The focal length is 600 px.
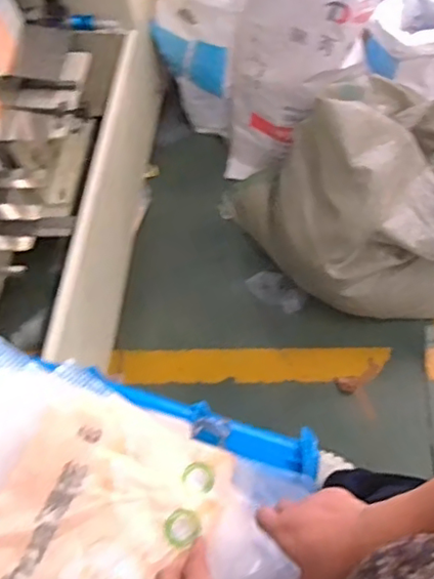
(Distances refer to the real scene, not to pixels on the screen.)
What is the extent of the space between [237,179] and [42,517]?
1.262m

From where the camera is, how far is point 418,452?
1.406 meters

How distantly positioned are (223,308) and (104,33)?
0.765 metres

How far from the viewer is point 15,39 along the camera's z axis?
141.2 centimetres

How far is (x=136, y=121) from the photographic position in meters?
1.665

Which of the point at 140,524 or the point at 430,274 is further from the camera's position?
the point at 430,274

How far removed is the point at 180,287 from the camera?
63.69 inches

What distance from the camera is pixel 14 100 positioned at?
141.3 cm

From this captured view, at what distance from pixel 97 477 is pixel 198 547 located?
5.24 inches

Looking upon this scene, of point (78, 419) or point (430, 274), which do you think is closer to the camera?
point (78, 419)

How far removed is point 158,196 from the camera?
1.813 meters

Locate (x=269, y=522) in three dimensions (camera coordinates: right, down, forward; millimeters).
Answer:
(59, 228, 620)

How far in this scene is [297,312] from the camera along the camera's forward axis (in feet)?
5.311

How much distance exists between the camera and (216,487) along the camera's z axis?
27.66 inches

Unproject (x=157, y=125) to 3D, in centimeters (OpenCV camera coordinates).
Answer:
(-16.4, -50.2, 182.9)

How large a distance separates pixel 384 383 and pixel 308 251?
392 mm

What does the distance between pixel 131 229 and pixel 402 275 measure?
74.7cm

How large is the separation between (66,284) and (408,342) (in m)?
0.850

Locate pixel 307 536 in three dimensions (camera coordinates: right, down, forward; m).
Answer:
(0.091, 0.228, 0.577)

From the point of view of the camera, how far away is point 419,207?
1.316m
